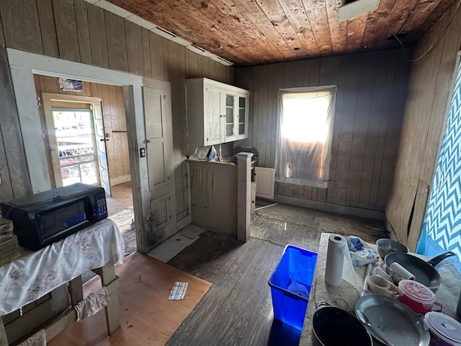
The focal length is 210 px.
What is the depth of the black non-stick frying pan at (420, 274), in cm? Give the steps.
Edge pixels: (386, 255), (454, 255)
Actual size ≈ 35.3 cm
Apparent size = 454 − 386 = 68 px
Depth = focal length × actual size ÷ apparent size = 210 × 35.3 ÷ 68 = 109.0 cm
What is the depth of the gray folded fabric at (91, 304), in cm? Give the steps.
Edge pixels: (76, 312), (108, 295)
Actual size ≈ 25.0 cm
Apparent size = √((108 − 76)² + (312 − 295)²) = 36 px
Depth = focal length × actual size ÷ apparent size = 210 × 25.0 ÷ 36 = 145.8 cm
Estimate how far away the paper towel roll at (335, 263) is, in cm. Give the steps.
Edge pixels: (339, 235), (333, 286)
Actual size ≈ 24.6 cm
Apparent size = √((339 − 333)² + (286 − 235)²) = 51 px
Depth = focal length × actual size ÷ apparent size = 210 × 24.6 ÷ 51 = 101.3 cm
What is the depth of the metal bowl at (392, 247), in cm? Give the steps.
Edge pixels: (377, 249), (408, 249)
Actual size ≈ 17.6 cm
Apparent size = 408 − 377 = 31 px
Depth = focal length × actual size ÷ apparent size = 210 × 17.6 ÷ 31 = 119.2 cm
